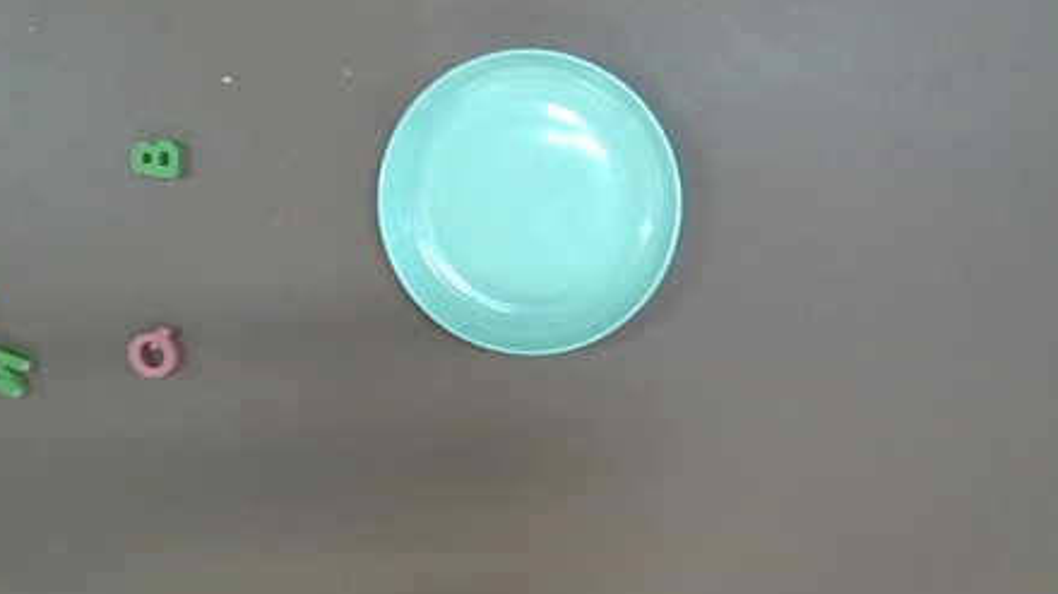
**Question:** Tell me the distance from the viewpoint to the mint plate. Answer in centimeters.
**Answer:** Approximately 62.6 cm

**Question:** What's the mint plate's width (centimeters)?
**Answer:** Approximately 19.8 cm

